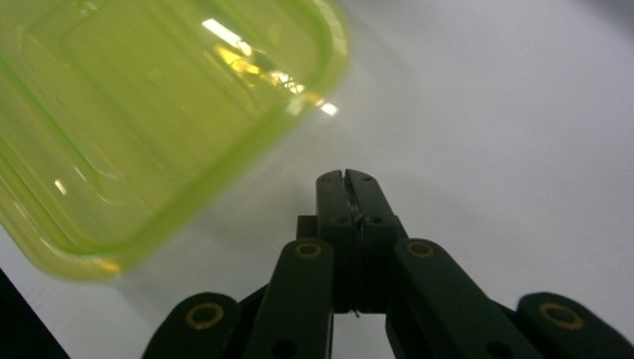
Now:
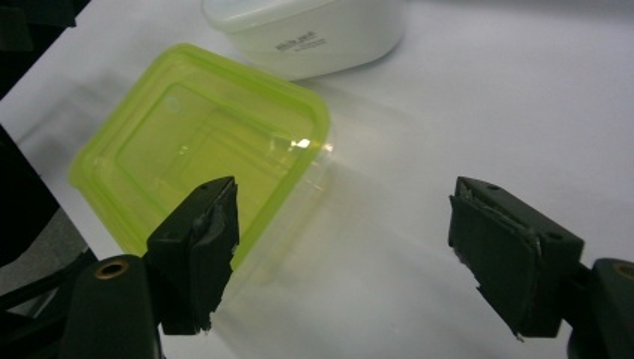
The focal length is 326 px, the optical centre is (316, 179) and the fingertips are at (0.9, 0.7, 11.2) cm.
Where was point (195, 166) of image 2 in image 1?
[94, 31]
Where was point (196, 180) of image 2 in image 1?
[98, 59]
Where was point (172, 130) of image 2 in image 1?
out of view
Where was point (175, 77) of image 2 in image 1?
out of view
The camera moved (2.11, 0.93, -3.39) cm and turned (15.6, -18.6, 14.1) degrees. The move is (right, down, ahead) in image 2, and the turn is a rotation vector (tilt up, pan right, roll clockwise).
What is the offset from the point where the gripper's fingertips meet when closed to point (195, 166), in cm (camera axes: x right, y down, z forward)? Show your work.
Match in image 1: (94, 31)
Lens distortion: small, but the point shifts too little to triangulate reliably
Estimated depth: about 20.8 cm
Right of the camera = (x - centre x) * depth / focal length = (195 - 316) * 20.8 / 326 = -7.7 cm
Down from the camera = (y - centre y) * depth / focal length = (166 - 179) * 20.8 / 326 = -0.8 cm
Offset = (right, down, depth) - fingertips = (-7.7, -0.8, 20.8) - (0.9, 0.7, 11.2) = (-8.6, -1.5, 9.6) cm
Between the fingers? no
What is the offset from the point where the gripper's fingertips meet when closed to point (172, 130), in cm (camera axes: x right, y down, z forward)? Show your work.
Match in image 1: out of view, so can't triangulate
Estimated depth: about 21.1 cm
Right of the camera = (x - centre x) * depth / focal length = (172 - 316) * 21.1 / 326 = -9.3 cm
Down from the camera = (y - centre y) * depth / focal length = (130 - 179) * 21.1 / 326 = -3.2 cm
Offset = (right, down, depth) - fingertips = (-9.3, -3.2, 21.1) - (0.9, 0.7, 11.2) = (-10.2, -3.9, 9.9) cm
Between the fingers? no
